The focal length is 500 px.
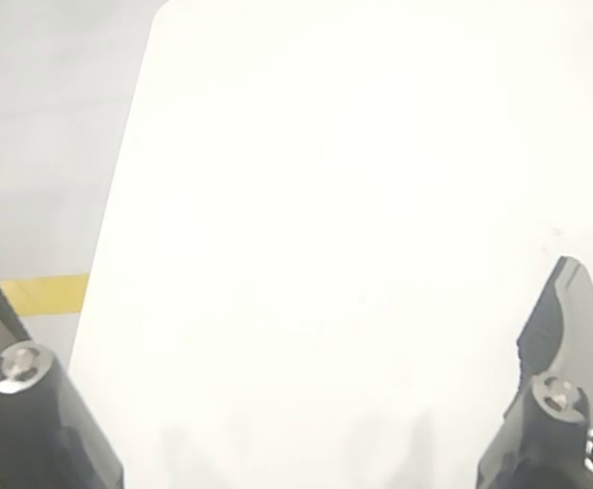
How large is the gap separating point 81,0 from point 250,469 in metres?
2.309

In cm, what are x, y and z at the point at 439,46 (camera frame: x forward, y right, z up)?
(41.5, 12.1, 16.7)

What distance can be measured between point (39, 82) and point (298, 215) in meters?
1.814

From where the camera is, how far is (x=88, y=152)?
1.532 metres

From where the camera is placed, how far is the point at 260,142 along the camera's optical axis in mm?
386

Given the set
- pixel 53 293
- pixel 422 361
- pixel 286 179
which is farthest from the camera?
pixel 53 293

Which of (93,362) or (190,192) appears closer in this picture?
(93,362)

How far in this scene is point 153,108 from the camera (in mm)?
430

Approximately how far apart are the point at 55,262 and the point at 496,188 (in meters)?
1.265

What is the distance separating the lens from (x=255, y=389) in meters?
0.278

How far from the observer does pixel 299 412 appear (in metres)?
0.267

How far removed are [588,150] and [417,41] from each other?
0.564 ft

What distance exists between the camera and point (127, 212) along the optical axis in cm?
36.8

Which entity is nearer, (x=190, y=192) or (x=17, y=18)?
(x=190, y=192)

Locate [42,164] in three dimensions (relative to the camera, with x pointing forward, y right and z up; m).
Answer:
(1.542, -0.797, 0.249)

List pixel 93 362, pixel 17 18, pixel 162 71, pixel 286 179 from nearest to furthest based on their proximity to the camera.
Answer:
pixel 93 362 → pixel 286 179 → pixel 162 71 → pixel 17 18

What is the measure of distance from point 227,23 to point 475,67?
0.244 meters

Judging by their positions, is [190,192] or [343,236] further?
[190,192]

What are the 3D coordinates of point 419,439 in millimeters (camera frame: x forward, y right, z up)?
(250, 62, -98)

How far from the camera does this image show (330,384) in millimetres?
273

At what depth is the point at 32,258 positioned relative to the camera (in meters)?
1.344

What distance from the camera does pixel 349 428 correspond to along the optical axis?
0.259m

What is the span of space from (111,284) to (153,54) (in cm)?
25.5
